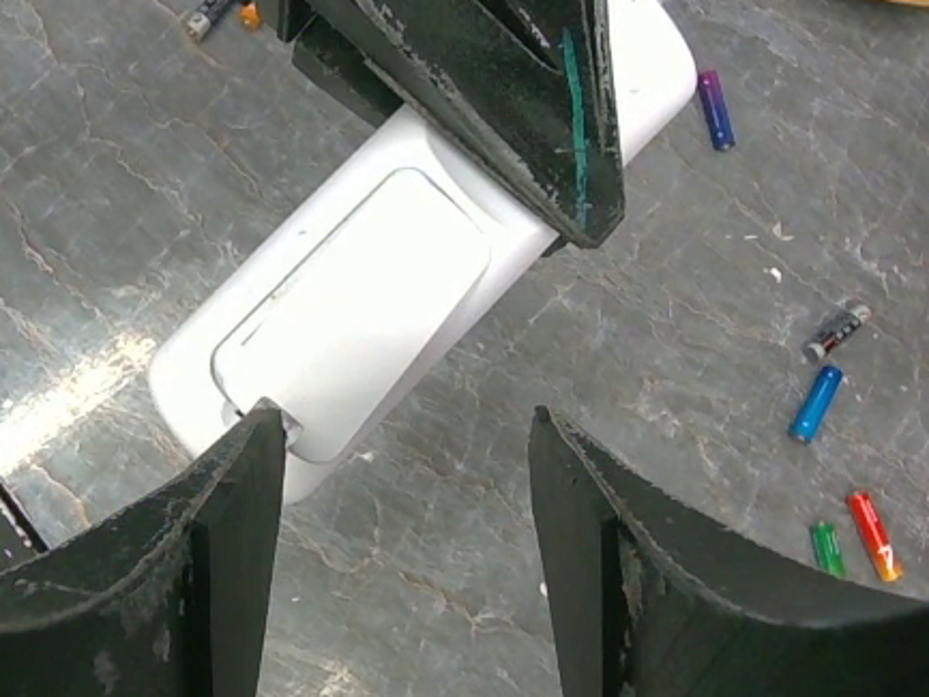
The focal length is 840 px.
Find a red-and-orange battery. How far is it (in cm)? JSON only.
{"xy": [861, 505], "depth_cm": 40.2}
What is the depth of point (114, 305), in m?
0.36
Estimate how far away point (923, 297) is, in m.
0.45
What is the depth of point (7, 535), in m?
0.33
